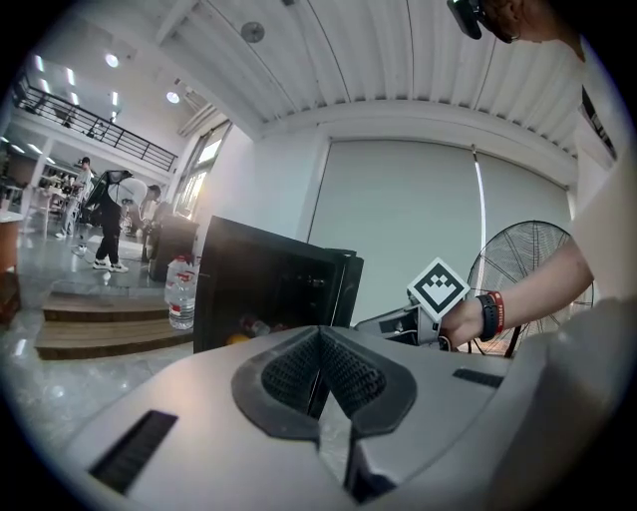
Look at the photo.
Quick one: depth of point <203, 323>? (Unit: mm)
254

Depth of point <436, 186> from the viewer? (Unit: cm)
127.7

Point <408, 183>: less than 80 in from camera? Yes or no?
yes

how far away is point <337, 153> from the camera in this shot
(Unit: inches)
68.8

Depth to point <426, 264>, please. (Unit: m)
1.273

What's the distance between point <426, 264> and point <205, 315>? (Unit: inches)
64.1

